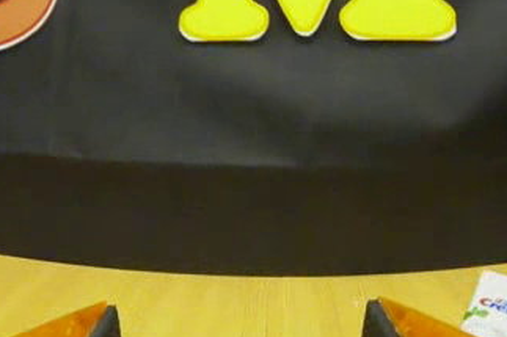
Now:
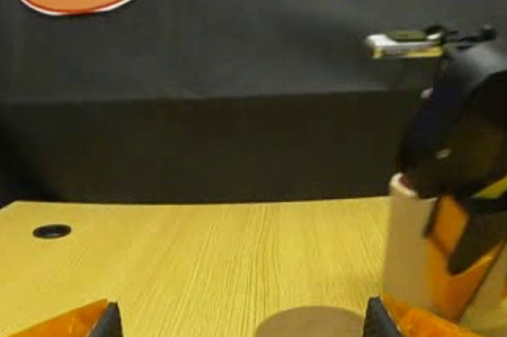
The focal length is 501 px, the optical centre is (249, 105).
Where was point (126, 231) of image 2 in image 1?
[2, 287]
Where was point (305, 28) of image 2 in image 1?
[208, 86]
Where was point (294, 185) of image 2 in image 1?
[186, 256]
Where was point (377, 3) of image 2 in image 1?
[295, 61]
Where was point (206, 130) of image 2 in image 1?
[91, 190]
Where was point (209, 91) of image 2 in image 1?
[95, 148]
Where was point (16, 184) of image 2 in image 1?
out of view
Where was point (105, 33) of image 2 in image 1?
out of view
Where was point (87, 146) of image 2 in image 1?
out of view
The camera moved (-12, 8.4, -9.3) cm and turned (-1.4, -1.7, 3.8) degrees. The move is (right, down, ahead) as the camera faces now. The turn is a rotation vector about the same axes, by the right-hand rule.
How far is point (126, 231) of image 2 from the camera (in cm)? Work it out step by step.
Same point in image 1: (2, 287)
Lens distortion: too large to triangulate
Estimated depth: about 64.0 cm
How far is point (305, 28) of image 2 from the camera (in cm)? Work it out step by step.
Same point in image 1: (208, 86)
Lens distortion: too large to triangulate
Estimated depth: about 72.4 cm
